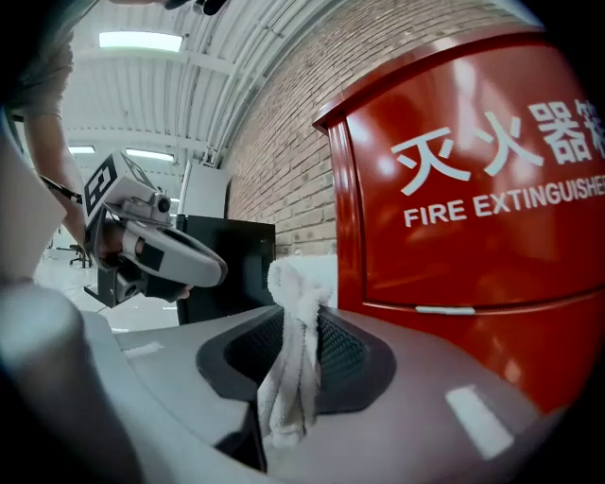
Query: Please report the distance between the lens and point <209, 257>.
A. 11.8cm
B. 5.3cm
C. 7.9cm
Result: A
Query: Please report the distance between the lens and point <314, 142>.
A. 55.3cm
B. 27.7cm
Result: A
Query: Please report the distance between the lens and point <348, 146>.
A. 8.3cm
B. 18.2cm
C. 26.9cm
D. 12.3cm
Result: D
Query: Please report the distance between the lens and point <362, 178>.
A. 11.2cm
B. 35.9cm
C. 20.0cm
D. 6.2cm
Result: A
